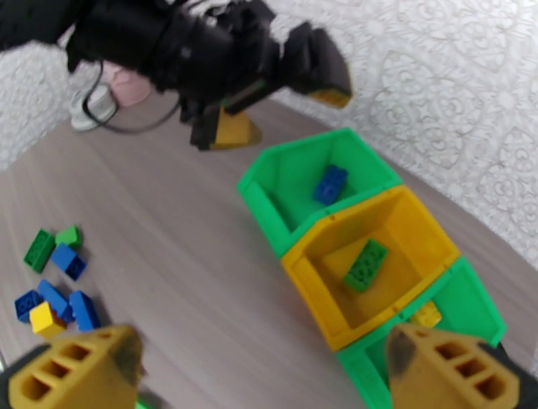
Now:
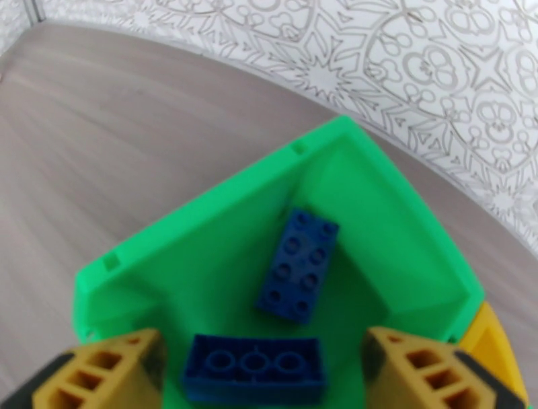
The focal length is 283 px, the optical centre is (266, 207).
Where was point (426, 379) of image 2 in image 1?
on the gripper
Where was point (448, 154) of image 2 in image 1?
[414, 162]
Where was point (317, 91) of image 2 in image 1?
hidden
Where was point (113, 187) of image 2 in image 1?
[252, 153]
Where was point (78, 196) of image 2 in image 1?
[232, 153]
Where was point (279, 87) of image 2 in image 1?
[328, 127]
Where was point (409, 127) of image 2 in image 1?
[392, 149]
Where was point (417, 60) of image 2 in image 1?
[391, 112]
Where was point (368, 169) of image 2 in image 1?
[355, 141]
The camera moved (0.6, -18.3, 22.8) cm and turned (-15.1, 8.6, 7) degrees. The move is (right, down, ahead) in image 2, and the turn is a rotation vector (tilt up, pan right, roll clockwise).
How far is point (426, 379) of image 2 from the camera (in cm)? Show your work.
Match in image 1: it moves with the camera, so can't triangulate
Depth ≈ 5.5 cm
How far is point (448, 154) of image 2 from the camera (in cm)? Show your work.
Match in image 1: (414, 162)
Lens distortion: too large to triangulate
Depth ≈ 23.4 cm
